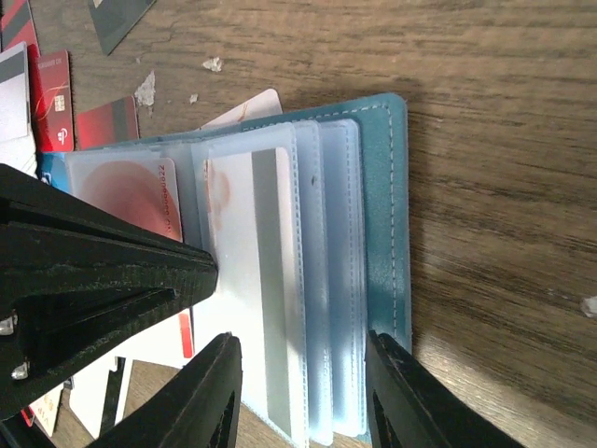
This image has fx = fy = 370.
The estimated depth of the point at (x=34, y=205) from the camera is 10.6 centimetres.
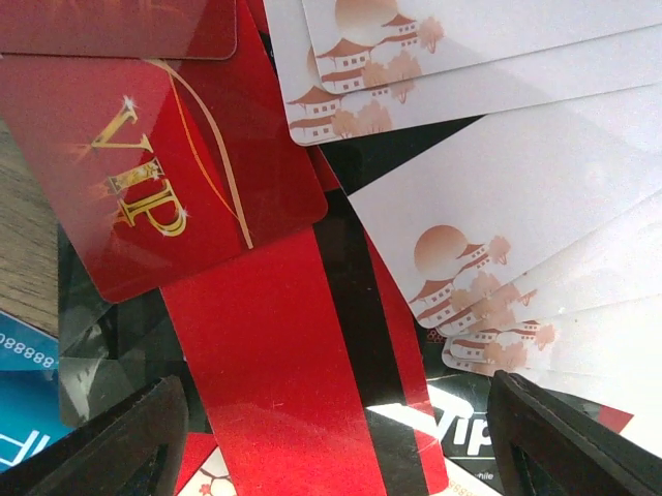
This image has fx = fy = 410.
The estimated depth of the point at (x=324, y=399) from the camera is 10.1 centimetres.
